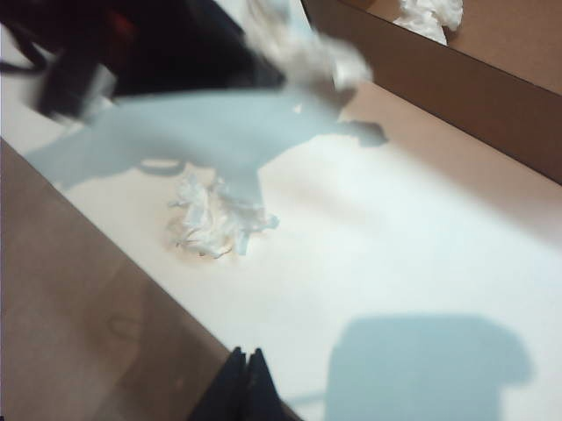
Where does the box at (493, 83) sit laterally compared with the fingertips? Estimate: 4.0in right.
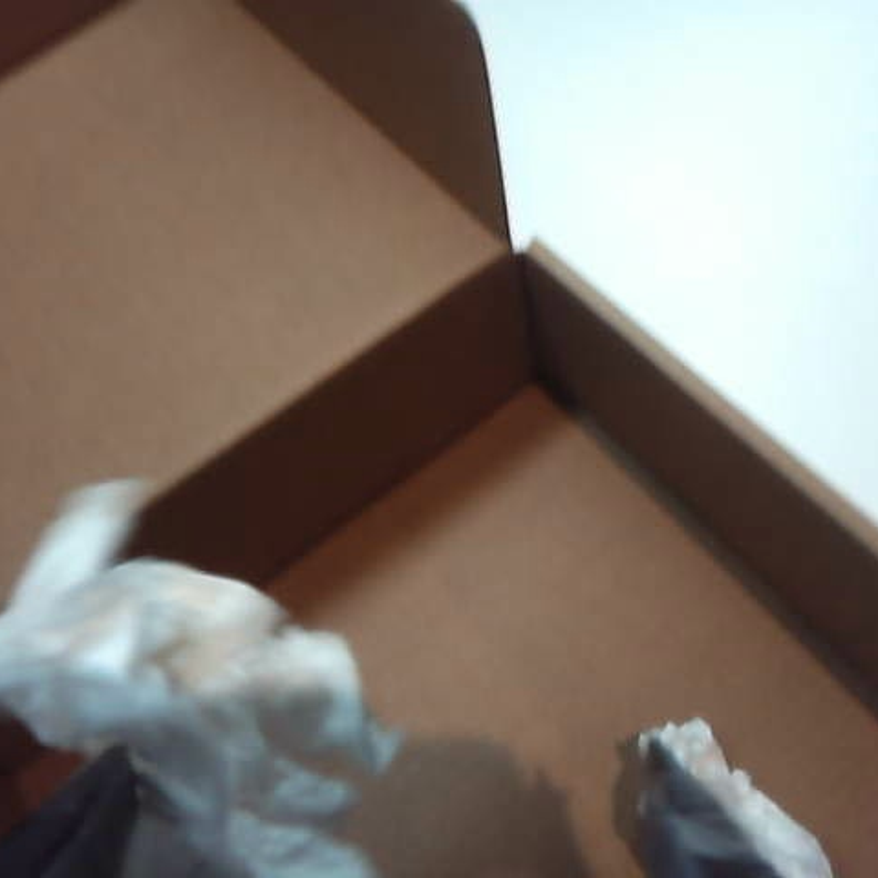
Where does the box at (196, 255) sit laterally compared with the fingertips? Estimate: 2.6in left.
